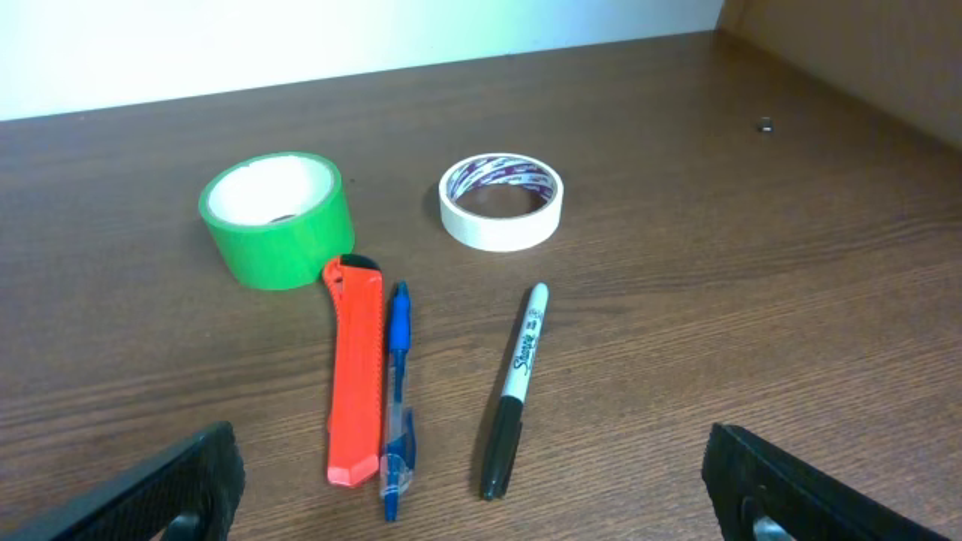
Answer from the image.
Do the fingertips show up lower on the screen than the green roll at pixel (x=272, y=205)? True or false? True.
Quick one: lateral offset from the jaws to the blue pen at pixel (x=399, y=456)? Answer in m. 0.037 m to the left, approximately.
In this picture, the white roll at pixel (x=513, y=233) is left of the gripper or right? That's right.
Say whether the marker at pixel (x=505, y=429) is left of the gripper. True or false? false
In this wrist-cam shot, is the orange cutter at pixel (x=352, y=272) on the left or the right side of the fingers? Going by the photo, left.
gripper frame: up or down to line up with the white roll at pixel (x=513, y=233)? To aim directly at the white roll at pixel (x=513, y=233), the end effector must shift, in its own frame, down.
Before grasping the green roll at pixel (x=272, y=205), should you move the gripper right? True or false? false
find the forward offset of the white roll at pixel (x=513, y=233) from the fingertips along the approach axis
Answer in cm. 24.4 cm in the pointing direction.
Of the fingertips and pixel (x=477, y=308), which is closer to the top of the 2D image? Pixel (x=477, y=308) is closer to the top edge than the fingertips.
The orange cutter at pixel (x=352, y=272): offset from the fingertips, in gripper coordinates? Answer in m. Shift 0.079 m to the left, 0.058 m down and 0.206 m forward.
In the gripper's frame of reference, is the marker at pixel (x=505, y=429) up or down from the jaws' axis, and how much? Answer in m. The up/down move of the end effector in its own frame that lines it up with the marker at pixel (x=505, y=429) is 0.098 m down.
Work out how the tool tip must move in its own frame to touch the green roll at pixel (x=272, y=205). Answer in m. The fingertips will meet the green roll at pixel (x=272, y=205) after a gripper-frame move of 0.155 m to the left, 0.037 m down and 0.279 m forward.
